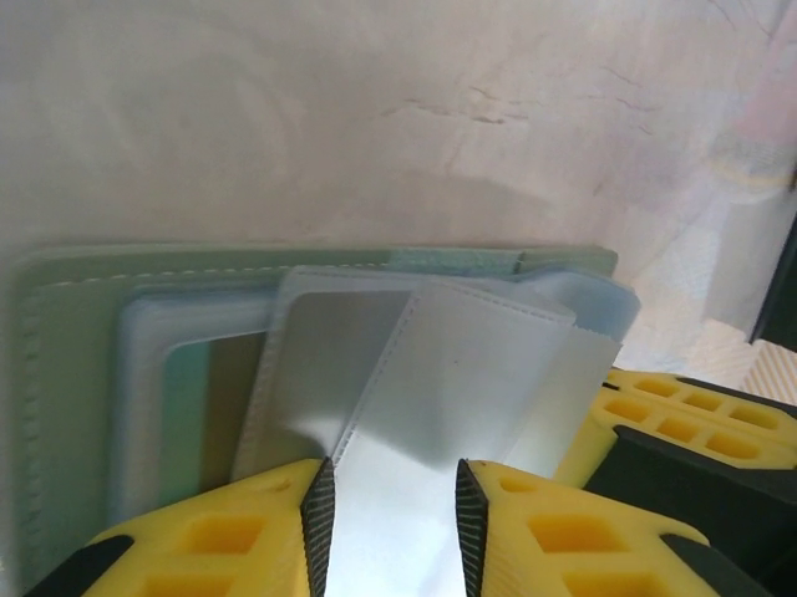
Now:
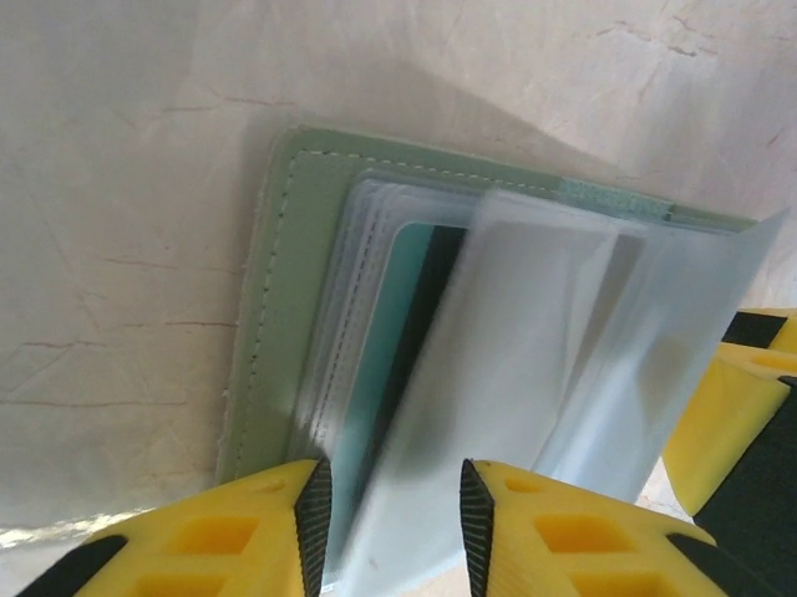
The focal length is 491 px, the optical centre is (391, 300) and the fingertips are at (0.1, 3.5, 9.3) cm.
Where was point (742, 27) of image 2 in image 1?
[550, 91]
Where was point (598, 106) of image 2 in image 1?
[398, 185]
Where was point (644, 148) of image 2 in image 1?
[462, 217]
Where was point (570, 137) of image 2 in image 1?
[372, 219]
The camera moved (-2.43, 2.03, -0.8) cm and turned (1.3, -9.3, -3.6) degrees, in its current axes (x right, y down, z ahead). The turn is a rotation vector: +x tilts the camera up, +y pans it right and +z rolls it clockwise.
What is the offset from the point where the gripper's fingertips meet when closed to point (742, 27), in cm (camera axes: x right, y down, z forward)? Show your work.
In image 1: (550, 91)
Lens distortion: small
Without the rotation = (550, 91) rotated by (-1.3, 9.3, 3.6) degrees = (655, 103)
Disparity in x = 655 - 742 = -87 px
Pixels from centre = 655 - 391 = 264 px
Depth = (focal length * move right - pixels from centre * move ahead) / disparity = (491 * (-2.43) - 264 * (-0.8)) / (-87) = (-1193.13 - (-211.2)) / (-87) = -981.93 / (-87) = 11.3 cm
Right of the camera ~ 8.2 cm
Down from the camera ~ -6.4 cm
From the fingertips = (right, down, depth) - fingertips = (8.2, -6.4, 11.3) - (0.1, 3.5, 9.3) = (8.1, -9.9, 2.0) cm
If I closed now, would that point be between the fingertips? no
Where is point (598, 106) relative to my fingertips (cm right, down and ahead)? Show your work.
In image 1: (398, 185)
Lens distortion: small
Without the rotation = (398, 185) rotated by (-1.3, 9.3, 3.6) degrees = (485, 198)
Disparity in x = 485 - 598 = -113 px
Pixels from centre = 485 - 391 = 94 px
Depth = (focal length * move right - pixels from centre * move ahead) / disparity = (491 * (-2.43) - 94 * (-0.8)) / (-113) = (-1193.13 - (-75.2)) / (-113) = -1117.93 / (-113) = 9.9 cm
Right of the camera = (x - centre x) * depth / focal length = (598 - 391) * 9.9 / 491 = 4.2 cm
Down from the camera = (y - centre y) * depth / focal length = (106 - 300) * 9.9 / 491 = -3.9 cm
From the fingertips = (right, down, depth) - fingertips = (4.2, -3.9, 9.9) - (0.1, 3.5, 9.3) = (4.1, -7.4, 0.6) cm
If I closed now, would that point be between the fingertips? no
